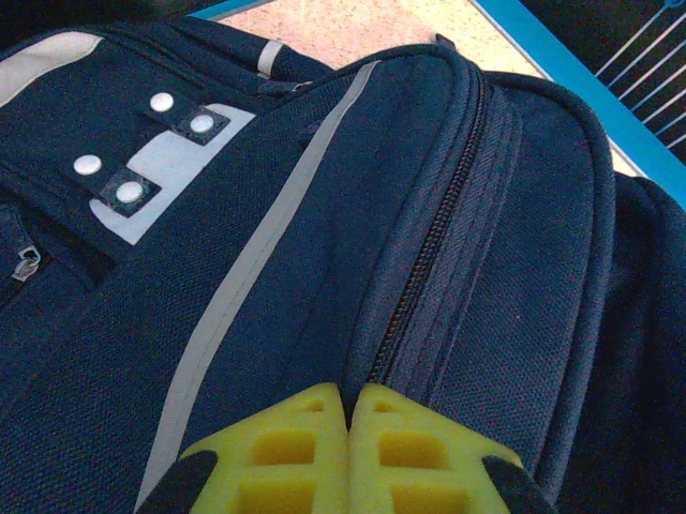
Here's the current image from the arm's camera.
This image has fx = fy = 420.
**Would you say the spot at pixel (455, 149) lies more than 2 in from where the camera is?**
Yes.

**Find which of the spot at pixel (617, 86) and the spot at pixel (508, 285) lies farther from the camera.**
The spot at pixel (617, 86).

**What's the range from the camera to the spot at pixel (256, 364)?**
4.3 in.

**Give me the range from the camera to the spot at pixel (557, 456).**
3.6 in.

